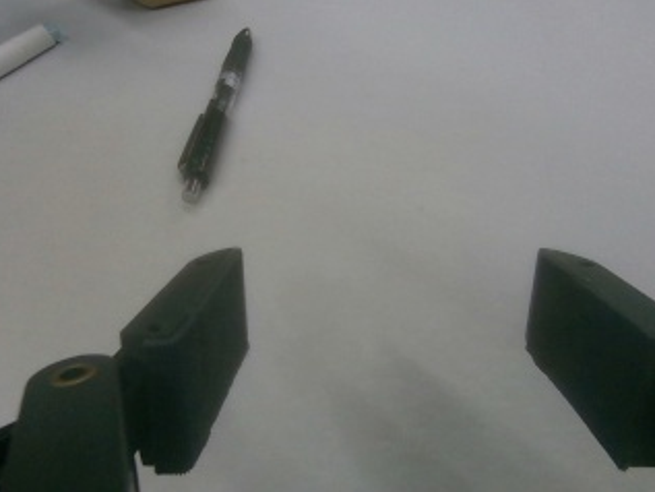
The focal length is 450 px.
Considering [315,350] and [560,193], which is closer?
[315,350]

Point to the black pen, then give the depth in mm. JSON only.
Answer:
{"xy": [215, 114], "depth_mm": 213}

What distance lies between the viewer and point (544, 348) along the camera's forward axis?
93 mm

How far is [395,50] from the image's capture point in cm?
26.2

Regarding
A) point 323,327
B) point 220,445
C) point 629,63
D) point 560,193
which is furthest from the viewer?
point 629,63

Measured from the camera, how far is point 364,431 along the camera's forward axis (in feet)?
0.411

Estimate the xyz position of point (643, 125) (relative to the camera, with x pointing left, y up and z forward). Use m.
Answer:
(-0.152, 0.058, 0.207)

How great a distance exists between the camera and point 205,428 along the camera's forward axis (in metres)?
0.072

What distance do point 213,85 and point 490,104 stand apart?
146mm

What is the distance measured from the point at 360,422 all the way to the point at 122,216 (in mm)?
125

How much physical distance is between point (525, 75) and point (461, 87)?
1.52 inches

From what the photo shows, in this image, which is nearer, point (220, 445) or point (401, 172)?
point (220, 445)

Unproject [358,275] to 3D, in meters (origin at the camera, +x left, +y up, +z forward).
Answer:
(-0.011, -0.011, 0.159)

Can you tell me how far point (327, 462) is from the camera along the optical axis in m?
0.121

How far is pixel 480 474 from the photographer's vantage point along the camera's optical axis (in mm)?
117

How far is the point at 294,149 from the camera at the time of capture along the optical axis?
206 mm

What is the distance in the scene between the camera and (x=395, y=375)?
135mm

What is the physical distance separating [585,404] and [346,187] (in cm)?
12.8
